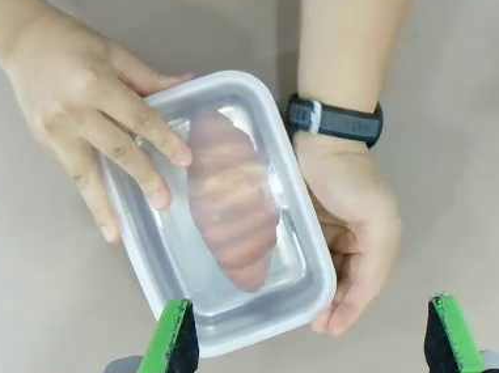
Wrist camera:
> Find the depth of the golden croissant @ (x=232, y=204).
approximately 34.5 centimeters
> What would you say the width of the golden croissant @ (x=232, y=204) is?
approximately 6.1 centimeters
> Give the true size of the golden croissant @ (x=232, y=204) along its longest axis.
approximately 14.6 centimeters
